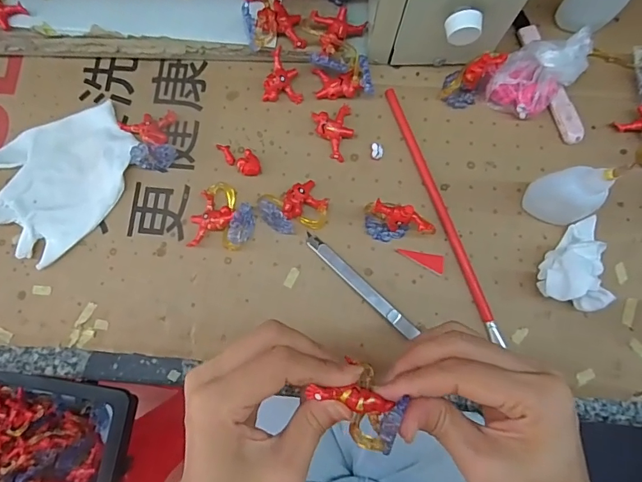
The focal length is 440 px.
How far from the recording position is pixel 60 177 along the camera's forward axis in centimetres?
37.9

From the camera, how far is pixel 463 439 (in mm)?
227

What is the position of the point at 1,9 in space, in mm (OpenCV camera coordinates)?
(-290, -210, 379)

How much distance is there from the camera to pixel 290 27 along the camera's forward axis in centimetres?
38.1

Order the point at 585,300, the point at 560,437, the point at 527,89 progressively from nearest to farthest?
the point at 560,437
the point at 585,300
the point at 527,89

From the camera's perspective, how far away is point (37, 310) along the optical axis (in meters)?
0.362

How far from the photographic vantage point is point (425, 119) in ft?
1.305

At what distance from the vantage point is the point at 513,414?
217 mm

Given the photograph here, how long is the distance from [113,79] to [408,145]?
27.9 cm

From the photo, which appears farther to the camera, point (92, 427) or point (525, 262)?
point (92, 427)

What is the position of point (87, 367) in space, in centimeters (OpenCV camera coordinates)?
(-19.6, 10.5, 36.2)

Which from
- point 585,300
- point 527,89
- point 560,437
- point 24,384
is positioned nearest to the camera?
point 560,437

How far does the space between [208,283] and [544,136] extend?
316 mm

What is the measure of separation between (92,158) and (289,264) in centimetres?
19.7

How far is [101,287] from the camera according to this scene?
36.3 cm

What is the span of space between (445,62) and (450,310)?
0.712 feet

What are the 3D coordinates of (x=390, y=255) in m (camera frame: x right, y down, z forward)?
(0.057, 0.012, 0.374)

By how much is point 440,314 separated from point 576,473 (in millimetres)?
158

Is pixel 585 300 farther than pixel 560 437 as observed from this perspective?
Yes

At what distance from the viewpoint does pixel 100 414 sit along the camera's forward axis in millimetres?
561

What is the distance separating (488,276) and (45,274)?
1.217 ft

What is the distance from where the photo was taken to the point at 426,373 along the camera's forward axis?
233 mm
